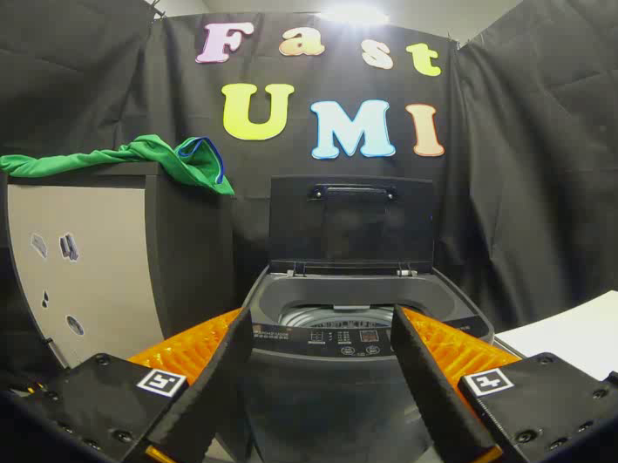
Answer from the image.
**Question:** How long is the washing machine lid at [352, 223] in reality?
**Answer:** 339 millimeters

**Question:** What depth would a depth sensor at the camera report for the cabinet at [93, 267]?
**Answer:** 258 millimeters

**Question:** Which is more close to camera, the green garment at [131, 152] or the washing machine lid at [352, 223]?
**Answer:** the green garment

